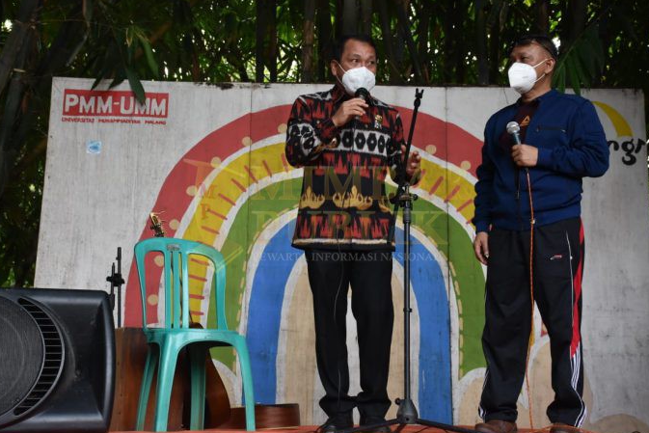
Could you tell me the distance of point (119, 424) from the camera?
319 cm

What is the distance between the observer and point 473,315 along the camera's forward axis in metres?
4.17

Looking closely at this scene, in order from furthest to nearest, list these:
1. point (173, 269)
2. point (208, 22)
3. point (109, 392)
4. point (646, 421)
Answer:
1. point (208, 22)
2. point (646, 421)
3. point (173, 269)
4. point (109, 392)

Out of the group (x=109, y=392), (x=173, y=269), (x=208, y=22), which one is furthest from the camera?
(x=208, y=22)

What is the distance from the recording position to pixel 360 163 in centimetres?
318

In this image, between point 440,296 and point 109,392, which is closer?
point 109,392

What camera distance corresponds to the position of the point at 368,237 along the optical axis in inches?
123

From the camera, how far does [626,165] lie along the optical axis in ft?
14.0

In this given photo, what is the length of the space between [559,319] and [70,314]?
155cm

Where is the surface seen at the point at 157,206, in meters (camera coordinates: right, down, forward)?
(-0.83, -0.05, 4.26)

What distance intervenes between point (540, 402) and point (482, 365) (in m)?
0.32

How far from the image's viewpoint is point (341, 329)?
314cm

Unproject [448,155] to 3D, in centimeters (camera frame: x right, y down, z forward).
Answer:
(62, -31, 432)

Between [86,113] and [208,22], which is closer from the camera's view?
[86,113]

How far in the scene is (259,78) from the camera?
5003mm

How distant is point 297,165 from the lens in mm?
3170

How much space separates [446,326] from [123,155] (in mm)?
1803

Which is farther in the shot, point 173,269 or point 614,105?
point 614,105

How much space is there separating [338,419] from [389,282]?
0.53 m

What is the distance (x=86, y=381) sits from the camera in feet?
7.19

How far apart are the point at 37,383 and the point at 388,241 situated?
1.41 metres

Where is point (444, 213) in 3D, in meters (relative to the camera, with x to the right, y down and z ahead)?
(0.60, -0.01, 4.29)

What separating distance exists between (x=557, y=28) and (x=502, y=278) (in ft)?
8.50
